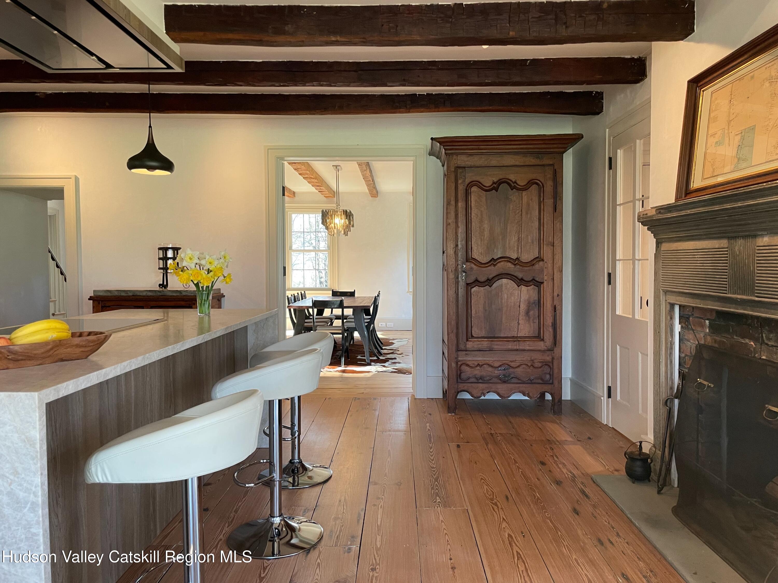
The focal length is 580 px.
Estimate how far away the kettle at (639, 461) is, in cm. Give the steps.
Edge pixels: (639, 440), (639, 481)
Actual size ~ 21.9 cm
Size in pixels = 481 - 440 = 41 px
Distance from the camera = focal length * actual size / size in pixels = 580 * 21.9 / 41 = 309.8 cm
